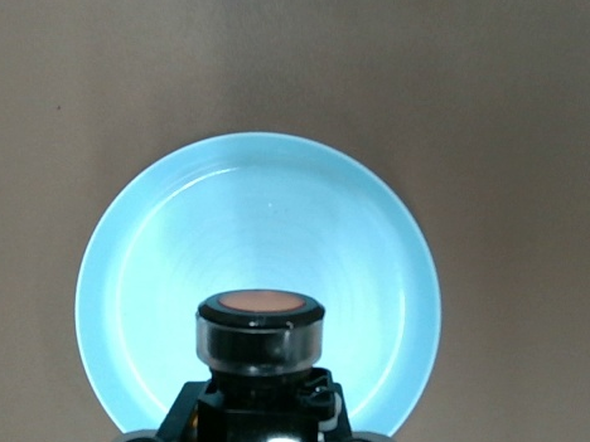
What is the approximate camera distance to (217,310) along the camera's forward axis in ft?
0.441

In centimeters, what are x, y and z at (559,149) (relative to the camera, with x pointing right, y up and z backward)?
(14.3, 3.9, -26.5)

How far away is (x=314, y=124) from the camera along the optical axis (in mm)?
264

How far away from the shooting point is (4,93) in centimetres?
26.1

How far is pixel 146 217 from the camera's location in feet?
0.833

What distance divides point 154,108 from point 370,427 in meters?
0.205

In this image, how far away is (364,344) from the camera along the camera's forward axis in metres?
0.262

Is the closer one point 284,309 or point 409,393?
point 284,309

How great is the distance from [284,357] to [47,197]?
194 mm

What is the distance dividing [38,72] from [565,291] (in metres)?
0.309

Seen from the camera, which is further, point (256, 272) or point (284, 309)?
point (256, 272)

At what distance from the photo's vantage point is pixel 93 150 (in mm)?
262

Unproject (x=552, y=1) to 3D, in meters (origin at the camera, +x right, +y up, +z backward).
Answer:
(0.137, 0.116, -0.264)

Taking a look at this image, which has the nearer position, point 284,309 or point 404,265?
point 284,309

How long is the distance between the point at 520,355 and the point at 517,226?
7.2cm

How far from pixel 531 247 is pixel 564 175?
1.68 inches

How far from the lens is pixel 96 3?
26.1 centimetres

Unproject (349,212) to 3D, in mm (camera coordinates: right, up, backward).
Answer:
(29, 4, -258)

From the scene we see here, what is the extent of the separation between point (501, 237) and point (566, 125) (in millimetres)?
70

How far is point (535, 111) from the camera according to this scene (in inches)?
10.42

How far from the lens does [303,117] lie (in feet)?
0.864
